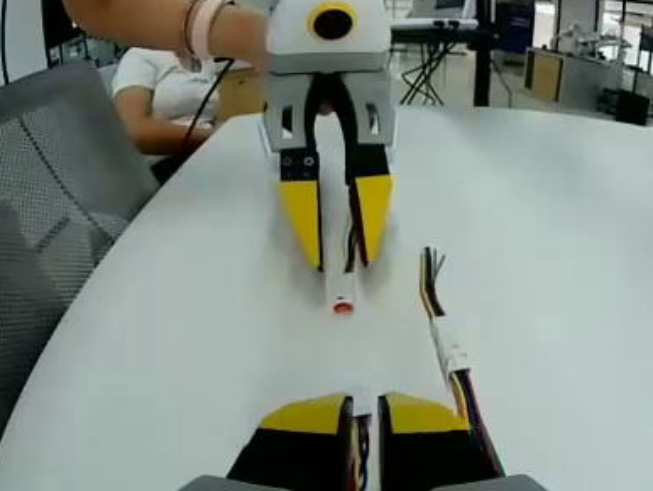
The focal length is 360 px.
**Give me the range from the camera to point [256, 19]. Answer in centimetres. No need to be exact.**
Roughly 25 cm

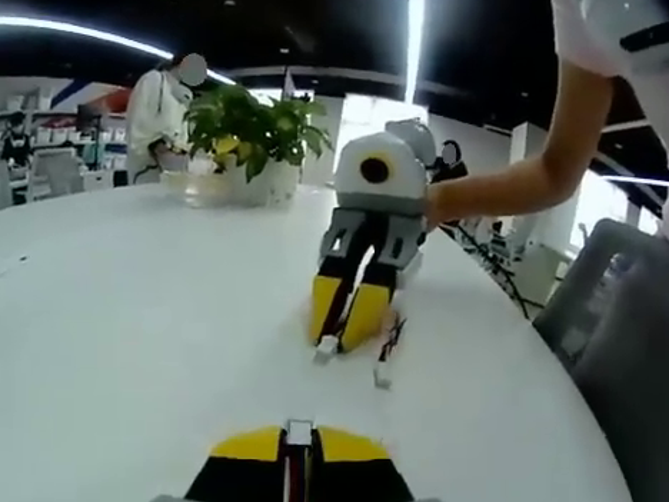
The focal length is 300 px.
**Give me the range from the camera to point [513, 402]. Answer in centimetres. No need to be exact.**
Roughly 16 cm

